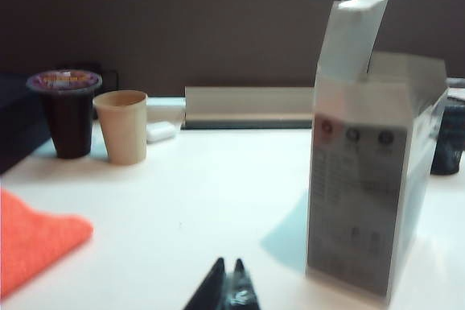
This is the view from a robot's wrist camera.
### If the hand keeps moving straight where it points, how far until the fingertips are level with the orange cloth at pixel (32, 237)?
Approximately 20cm.

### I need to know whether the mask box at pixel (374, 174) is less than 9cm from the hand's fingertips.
No.

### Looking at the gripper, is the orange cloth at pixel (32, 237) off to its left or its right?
Left.

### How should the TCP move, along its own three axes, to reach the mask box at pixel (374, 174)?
Right: 9cm, down: 9cm, forward: 16cm.

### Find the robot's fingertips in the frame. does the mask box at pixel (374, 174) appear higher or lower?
Higher.

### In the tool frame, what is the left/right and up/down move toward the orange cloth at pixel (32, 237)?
Left: 23cm, down: 20cm.

